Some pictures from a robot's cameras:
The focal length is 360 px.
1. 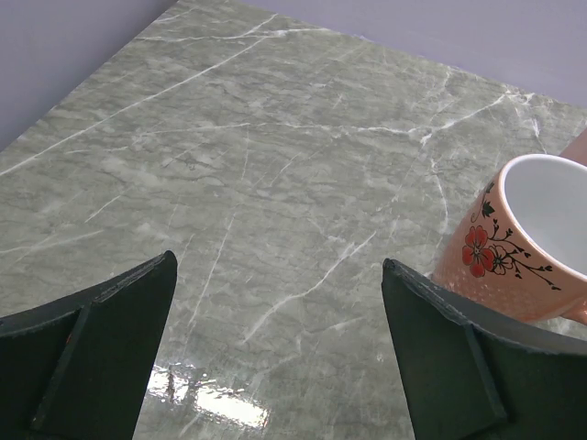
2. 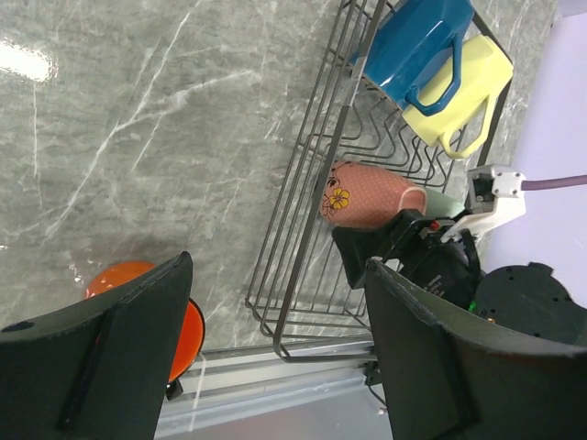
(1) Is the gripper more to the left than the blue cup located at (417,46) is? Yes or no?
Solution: Yes
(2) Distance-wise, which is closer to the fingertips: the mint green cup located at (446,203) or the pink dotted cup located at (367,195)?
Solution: The pink dotted cup
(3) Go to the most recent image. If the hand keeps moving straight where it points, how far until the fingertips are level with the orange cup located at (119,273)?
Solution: 8.0 centimeters
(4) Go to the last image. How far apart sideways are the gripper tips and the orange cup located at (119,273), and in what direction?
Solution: Left by 14.5 centimeters
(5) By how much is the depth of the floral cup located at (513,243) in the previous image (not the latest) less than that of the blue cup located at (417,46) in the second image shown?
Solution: 16.8 centimeters
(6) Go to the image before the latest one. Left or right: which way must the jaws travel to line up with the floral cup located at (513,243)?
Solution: Right
